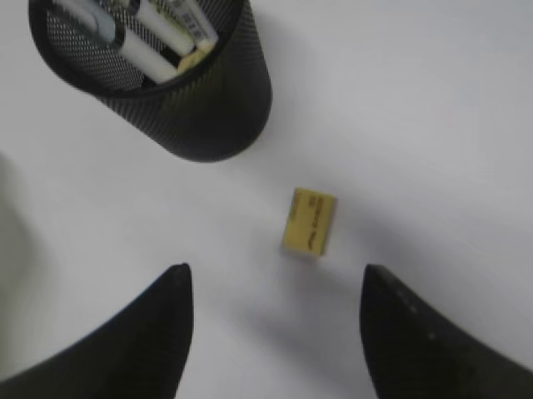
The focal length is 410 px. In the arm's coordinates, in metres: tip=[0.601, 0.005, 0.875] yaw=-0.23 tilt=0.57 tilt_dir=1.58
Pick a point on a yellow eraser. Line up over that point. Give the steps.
Yellow eraser: at (306, 234)
Where the gripper would land: (299, 278)
Gap right in the picture ≈ 0.004 m
Gap up in the picture ≈ 0.022 m
Picture right, in the arm's axes = (cos(yaw), sin(yaw)) = (cos(-0.23), sin(-0.23)) = (0.974, -0.228)
Picture up, in the arm's axes = (-sin(yaw), cos(yaw)) = (0.228, 0.974)
Move = gap right × picture right + gap up × picture up = 0.004 × (0.974, -0.228) + 0.022 × (0.228, 0.974) = (0.009, 0.021) m
Target = tip + move = (0.601, 0.005) + (0.009, 0.021) = (0.610, 0.026) m
Distance to move = √(0.009² + 0.021²) = 0.023 m
Lined up already (within 0.02 m)? 0.023 ≥ 0.02, so no
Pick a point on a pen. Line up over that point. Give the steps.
Pen: at (92, 20)
Where the gripper would land: (299, 278)
Gap right in the picture ≈ -0.073 m
Gap up in the picture ≈ 0.100 m
Picture right, in the arm's axes = (cos(yaw), sin(yaw)) = (cos(-0.23), sin(-0.23)) = (0.974, -0.228)
Picture up, in the arm's axes = (-sin(yaw), cos(yaw)) = (0.228, 0.974)
Move = gap right × picture right + gap up × picture up = -0.073 × (0.974, -0.228) + 0.100 × (0.228, 0.974) = (-0.048, 0.114) m
Target = tip + move = (0.601, 0.005) + (-0.048, 0.114) = (0.553, 0.119) m
Distance to move = √((-0.048)² + 0.114²) = 0.124 m
Lined up already (within 0.02 m)? 0.124 ≥ 0.02, so no
